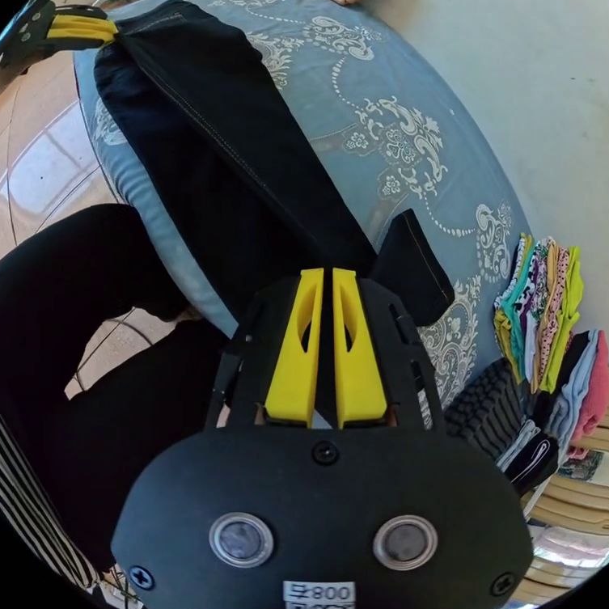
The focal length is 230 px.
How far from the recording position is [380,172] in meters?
0.385

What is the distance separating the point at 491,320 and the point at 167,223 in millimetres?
766

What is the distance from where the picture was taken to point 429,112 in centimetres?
42.6

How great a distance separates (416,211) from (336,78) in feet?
1.209

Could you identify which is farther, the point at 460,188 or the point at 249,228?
the point at 460,188

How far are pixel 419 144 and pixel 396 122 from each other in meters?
0.078

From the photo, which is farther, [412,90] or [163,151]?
[412,90]

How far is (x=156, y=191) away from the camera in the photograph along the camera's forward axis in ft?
0.876

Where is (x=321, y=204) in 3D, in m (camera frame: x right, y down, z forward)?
(0.026, -0.161, 0.341)

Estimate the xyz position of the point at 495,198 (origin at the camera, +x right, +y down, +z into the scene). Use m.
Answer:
(0.615, -0.327, 0.512)

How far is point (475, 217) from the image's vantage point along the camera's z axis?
18.75 inches

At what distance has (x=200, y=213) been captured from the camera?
283mm

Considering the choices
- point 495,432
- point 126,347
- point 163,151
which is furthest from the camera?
point 126,347

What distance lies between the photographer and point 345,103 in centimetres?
35.9

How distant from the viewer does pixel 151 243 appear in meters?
0.292

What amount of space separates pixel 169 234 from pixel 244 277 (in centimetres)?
12.7

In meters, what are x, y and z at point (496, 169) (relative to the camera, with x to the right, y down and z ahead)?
(0.682, -0.463, 0.522)

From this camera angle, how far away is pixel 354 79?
0.363 m

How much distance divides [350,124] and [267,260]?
0.340 metres

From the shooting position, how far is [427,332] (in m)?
0.421

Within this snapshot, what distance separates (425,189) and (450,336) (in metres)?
0.341

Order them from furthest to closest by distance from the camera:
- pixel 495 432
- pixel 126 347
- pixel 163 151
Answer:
pixel 126 347 → pixel 495 432 → pixel 163 151

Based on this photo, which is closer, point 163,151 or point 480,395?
point 163,151
